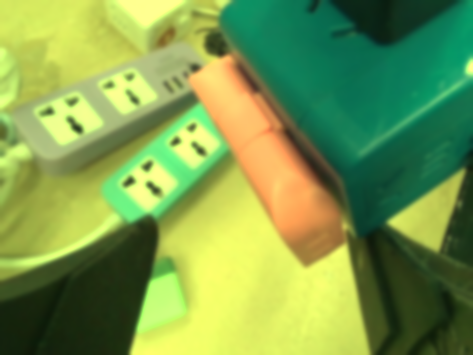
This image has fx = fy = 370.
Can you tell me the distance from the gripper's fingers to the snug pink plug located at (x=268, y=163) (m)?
0.063 m
